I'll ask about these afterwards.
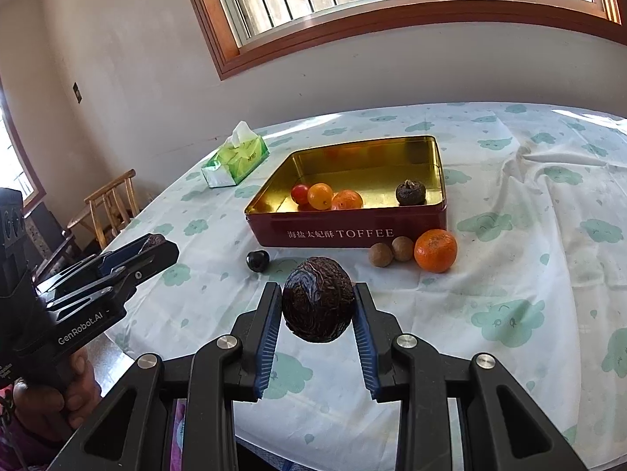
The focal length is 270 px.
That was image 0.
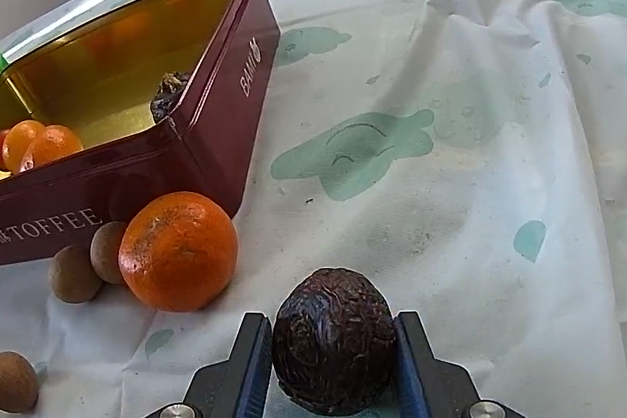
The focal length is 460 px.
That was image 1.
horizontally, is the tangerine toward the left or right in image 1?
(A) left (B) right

(A)

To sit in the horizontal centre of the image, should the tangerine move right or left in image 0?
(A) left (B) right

(A)

